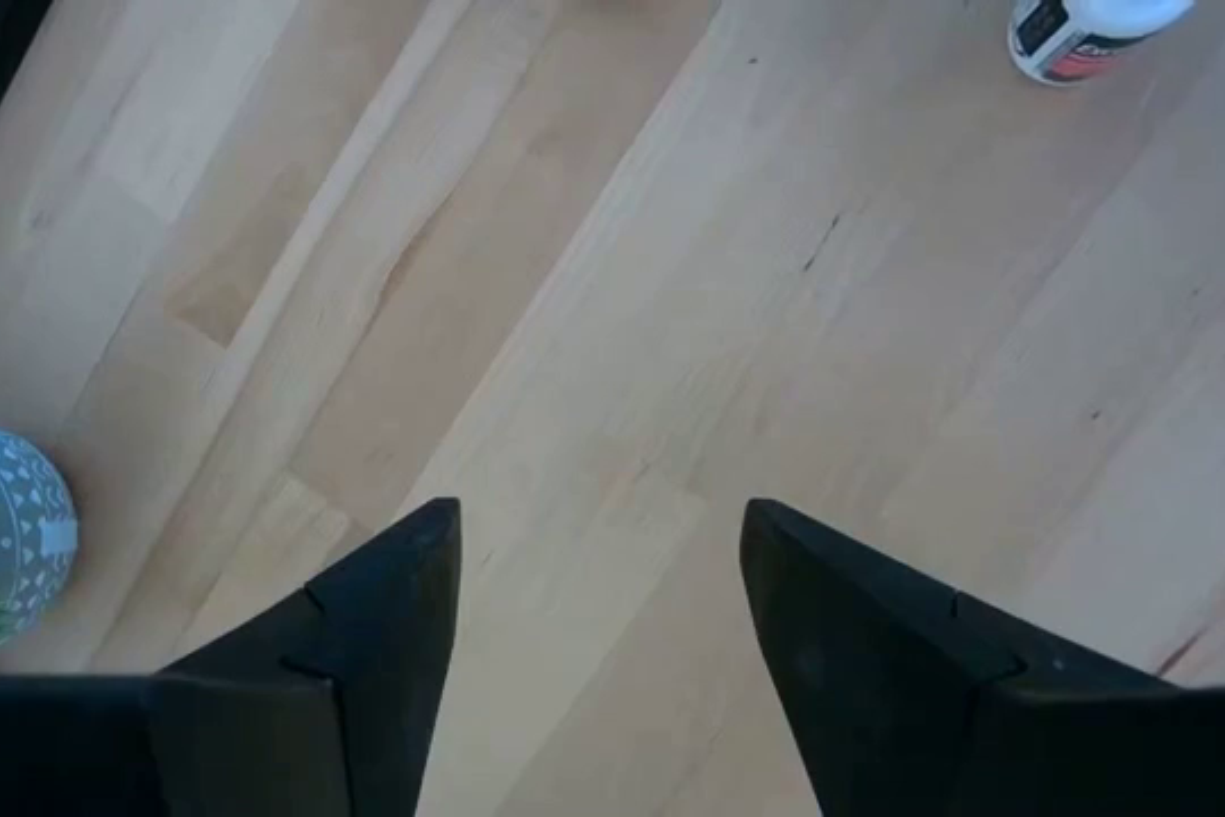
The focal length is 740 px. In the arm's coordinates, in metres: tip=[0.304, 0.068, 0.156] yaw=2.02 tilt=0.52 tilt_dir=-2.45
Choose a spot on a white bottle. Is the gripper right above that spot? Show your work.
White bottle: pixel (1074, 35)
Where the gripper would land: (622, 537)
Error right in the picture ≈ 0.130 m
Error up in the picture ≈ 0.137 m
Picture right, in the arm's axes = (cos(yaw), sin(yaw)) = (cos(2.02), sin(2.02)) = (-0.434, 0.901)
Picture up, in the arm's axes = (-sin(yaw), cos(yaw)) = (-0.901, -0.434)
Move = error right × picture right + error up × picture up = 0.130 × (-0.434, 0.901) + 0.137 × (-0.901, -0.434) = (-0.180, 0.058) m
New position = tip + move = (0.304, 0.068) + (-0.180, 0.058) = (0.124, 0.126) m
Distance to move = √((-0.180)² + 0.058²) = 0.189 m
Lined up (within 0.02 m)? 0.189 ≥ 0.02, so no
